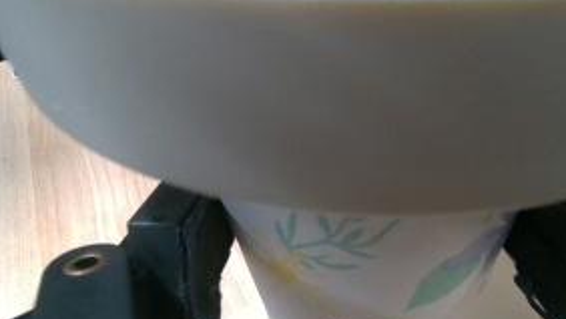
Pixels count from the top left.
the camera and the spot at pixel (25, 115) less than 0.7 m apart?
Yes
the camera and the spot at pixel (223, 237) less than 0.16 m apart?
Yes
the camera and the spot at pixel (169, 287) less than 0.03 m apart?
No
the camera and the spot at pixel (346, 291) less than 0.04 m apart?
No
the camera and the spot at pixel (51, 163) less than 0.7 m apart?
Yes
the camera and the spot at pixel (269, 277) less than 0.2 m apart?
Yes
If you stretched a string from the spot at pixel (51, 163) straight to the spot at pixel (269, 277), how long would it be, in metres? Number only.
0.272
The spot at pixel (253, 83) closer than 0.02 m to the lens?
No
